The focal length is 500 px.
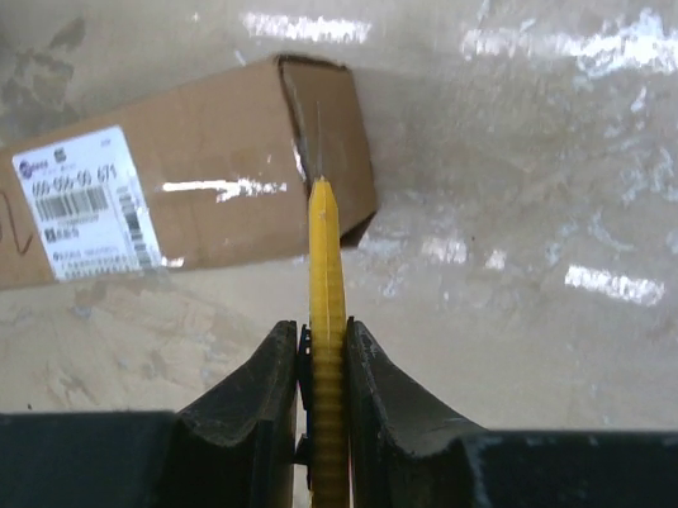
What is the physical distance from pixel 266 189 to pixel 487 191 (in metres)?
0.104

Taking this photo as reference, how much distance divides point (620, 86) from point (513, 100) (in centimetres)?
4.0

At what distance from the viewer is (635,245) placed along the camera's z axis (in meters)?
0.216

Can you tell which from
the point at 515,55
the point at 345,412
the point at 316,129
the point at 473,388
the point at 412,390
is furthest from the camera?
the point at 473,388

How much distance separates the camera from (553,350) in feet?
0.795

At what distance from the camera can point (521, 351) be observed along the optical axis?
0.248m

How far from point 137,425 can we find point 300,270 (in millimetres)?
249

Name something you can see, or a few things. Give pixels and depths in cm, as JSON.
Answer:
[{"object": "slim yellow utility knife", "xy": [326, 340], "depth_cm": 12.5}]

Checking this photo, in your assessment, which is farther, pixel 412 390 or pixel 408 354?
pixel 408 354

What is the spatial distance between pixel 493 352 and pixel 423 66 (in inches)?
5.63

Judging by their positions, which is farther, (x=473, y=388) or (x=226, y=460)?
(x=473, y=388)

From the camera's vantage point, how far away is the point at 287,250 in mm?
200

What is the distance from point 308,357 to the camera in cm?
12.5

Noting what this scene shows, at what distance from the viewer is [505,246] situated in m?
0.237

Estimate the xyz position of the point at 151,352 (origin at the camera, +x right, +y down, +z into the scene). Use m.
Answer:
(-0.133, 0.070, 0.348)

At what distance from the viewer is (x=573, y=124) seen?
0.212 meters

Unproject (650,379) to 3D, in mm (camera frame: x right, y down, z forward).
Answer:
(144, 58, 229)

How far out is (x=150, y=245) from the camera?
0.738 feet
